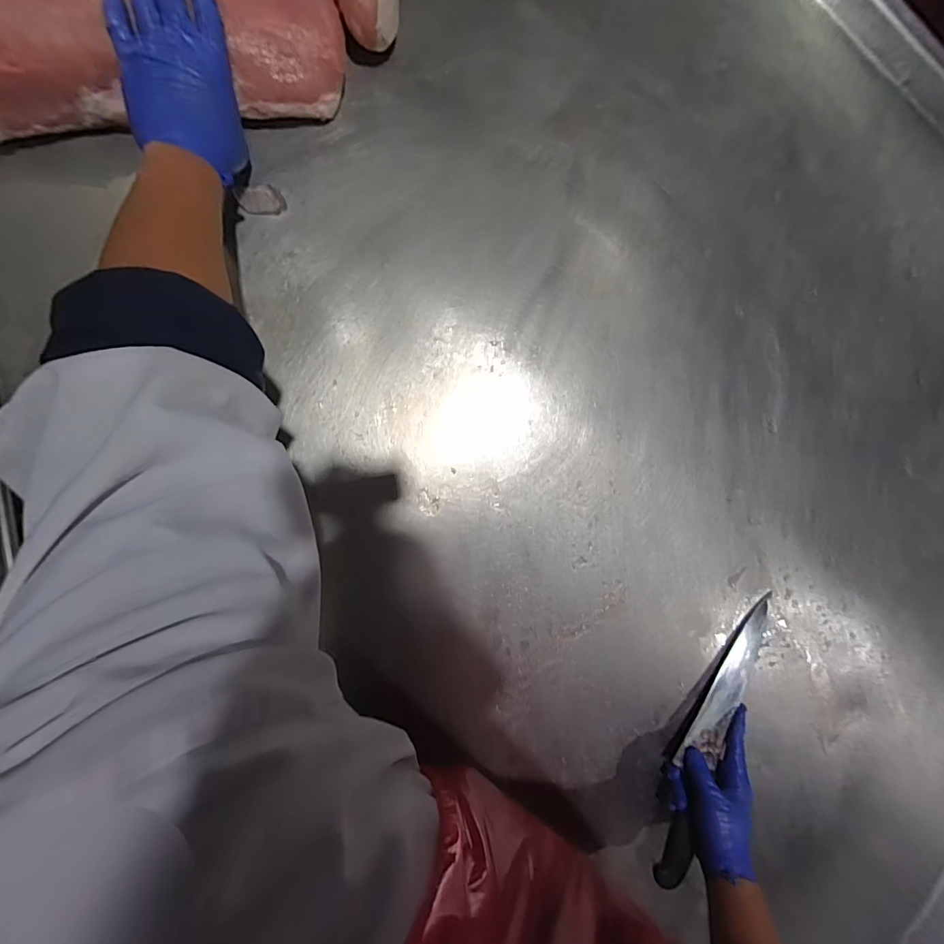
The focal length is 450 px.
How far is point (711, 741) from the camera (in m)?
0.53
